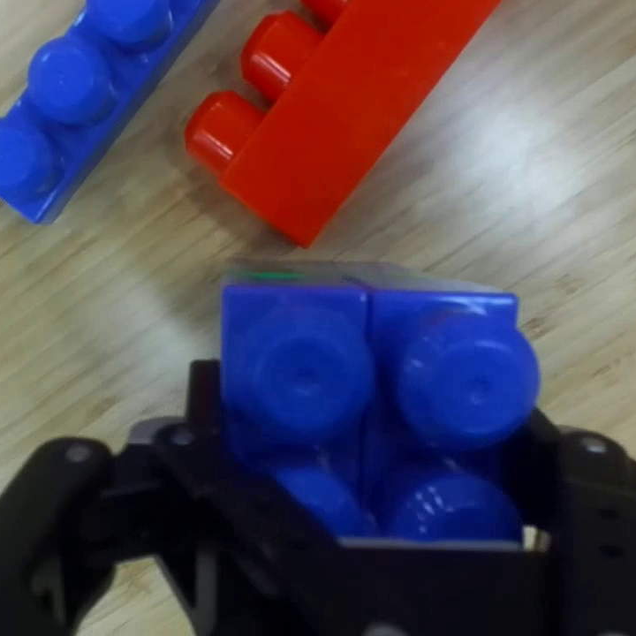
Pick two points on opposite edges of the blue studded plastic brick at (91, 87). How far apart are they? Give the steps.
Actual span ~ 3.7 cm
Edge pixels: (40, 48), (130, 117)
Span in pixels = sqrt((130 - 40)**2 + (117 - 48)**2) = 113 px
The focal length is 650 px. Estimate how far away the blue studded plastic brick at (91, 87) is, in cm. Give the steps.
Distance from the camera = focal length * actual span / span in pixels = 650 * 3.7 / 113 = 21.3 cm
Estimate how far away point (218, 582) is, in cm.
10.0
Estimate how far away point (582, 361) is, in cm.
25.8
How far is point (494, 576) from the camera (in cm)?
9.1
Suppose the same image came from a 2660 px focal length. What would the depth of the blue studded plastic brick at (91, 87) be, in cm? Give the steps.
Distance from the camera = focal length * actual span / span in pixels = 2660 * 3.7 / 113 = 87.1 cm
